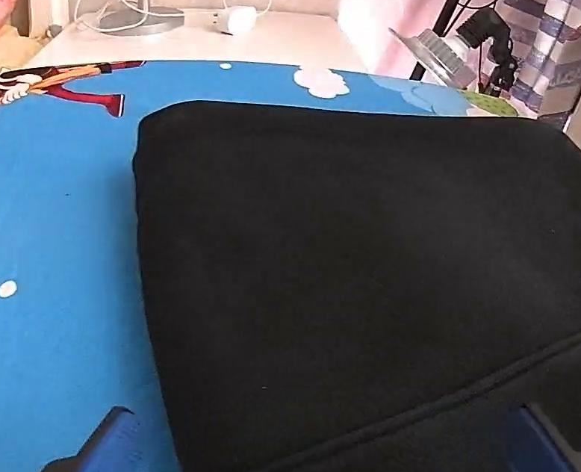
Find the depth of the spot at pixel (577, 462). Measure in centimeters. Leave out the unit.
7.2

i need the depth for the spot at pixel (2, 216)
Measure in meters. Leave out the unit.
0.286

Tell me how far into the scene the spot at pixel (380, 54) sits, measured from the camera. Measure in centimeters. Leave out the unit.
93.5

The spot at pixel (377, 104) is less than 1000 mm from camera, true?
Yep

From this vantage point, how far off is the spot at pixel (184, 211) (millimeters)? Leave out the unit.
237

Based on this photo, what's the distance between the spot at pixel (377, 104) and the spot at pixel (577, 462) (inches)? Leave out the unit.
17.5

